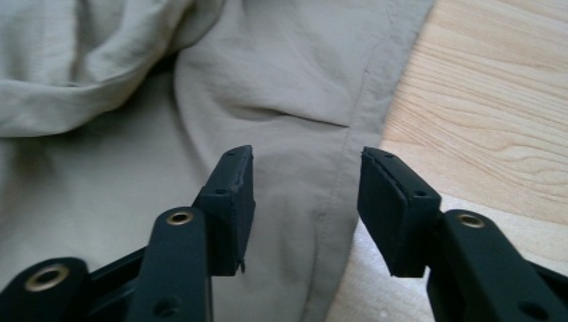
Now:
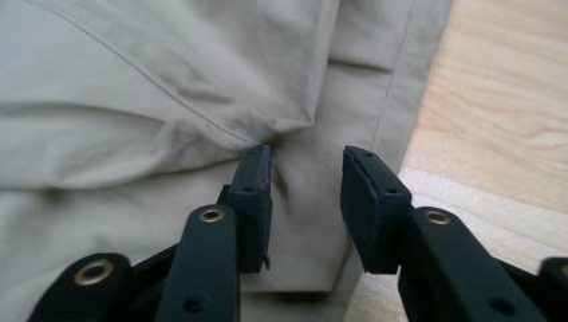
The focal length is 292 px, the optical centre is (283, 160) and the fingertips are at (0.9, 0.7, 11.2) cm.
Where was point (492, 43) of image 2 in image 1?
[461, 68]
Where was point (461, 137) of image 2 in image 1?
[437, 150]
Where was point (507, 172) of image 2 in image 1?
[479, 181]
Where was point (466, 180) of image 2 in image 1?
[442, 188]
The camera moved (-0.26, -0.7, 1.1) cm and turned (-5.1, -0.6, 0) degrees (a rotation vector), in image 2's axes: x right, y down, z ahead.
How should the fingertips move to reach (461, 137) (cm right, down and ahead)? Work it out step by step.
In image 1: (437, 150)
Lens distortion: small
With the camera's turn undone = (437, 150) rotated by (5.1, 0.6, 0) degrees = (442, 124)
Disparity in x = 442 - 461 = -19 px
Pixels from centre = 442 - 283 = 159 px
Depth = (focal length · move right - pixels from centre · move ahead) / disparity = (292 · (-0.26) - 159 · 1.1) / (-19) = (-75.92 - 174.9) / (-19) = -250.82 / (-19) = 13.2 cm
Right of the camera = (x - centre x) · depth / focal length = (461 - 283) · 13.2 / 292 = 8.0 cm
Down from the camera = (y - centre y) · depth / focal length = (137 - 160) · 13.2 / 292 = -1.0 cm
Offset = (right, down, depth) - fingertips = (8.0, -1.0, 13.2) - (0.9, 0.7, 11.2) = (7.1, -1.7, 2.0) cm
Is that point where the fingertips would close? no
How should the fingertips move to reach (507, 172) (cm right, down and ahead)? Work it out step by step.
In image 1: (479, 181)
Lens distortion: small
With the camera's turn undone = (479, 181) rotated by (5.1, 0.6, 0) degrees = (483, 155)
Disparity in x = 483 - 507 = -24 px
Pixels from centre = 483 - 283 = 200 px
Depth = (focal length · move right - pixels from centre · move ahead) / disparity = (292 · (-0.26) - 200 · 1.1) / (-24) = (-75.92 - 220) / (-24) = -295.92 / (-24) = 12.3 cm
Right of the camera = (x - centre x) · depth / focal length = (507 - 283) · 12.3 / 292 = 9.4 cm
Down from the camera = (y - centre y) · depth / focal length = (172 - 160) · 12.3 / 292 = 0.5 cm
Offset = (right, down, depth) - fingertips = (9.4, 0.5, 12.3) - (0.9, 0.7, 11.2) = (8.5, -0.2, 1.1) cm
Is that point where the fingertips would close? no
